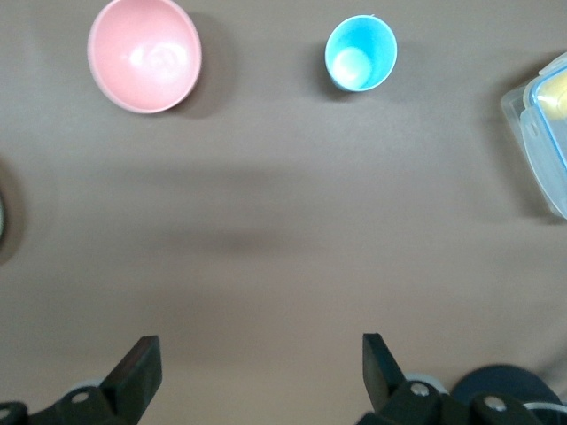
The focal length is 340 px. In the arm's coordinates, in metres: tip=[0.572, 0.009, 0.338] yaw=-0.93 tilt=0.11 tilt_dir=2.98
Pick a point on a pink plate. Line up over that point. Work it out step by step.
Pink plate: at (144, 44)
Where the gripper would land: (294, 210)
Error right in the image ≈ -0.197 m
Error up in the image ≈ 0.227 m
Image right, in the arm's axes = (cos(yaw), sin(yaw)) = (cos(-0.93), sin(-0.93)) = (0.598, -0.802)
Image up, in the arm's axes = (-sin(yaw), cos(yaw)) = (0.802, 0.598)
Move = error right · image right + error up · image up = -0.197 · (0.598, -0.802) + 0.227 · (0.802, 0.598) = (0.064, 0.294) m
Target = tip + move = (0.572, 0.009) + (0.064, 0.294) = (0.636, 0.303) m
Distance to move = √(0.064² + 0.294²) = 0.301 m
Already lined up (within 0.02 m)? 0.301 ≥ 0.02, so no
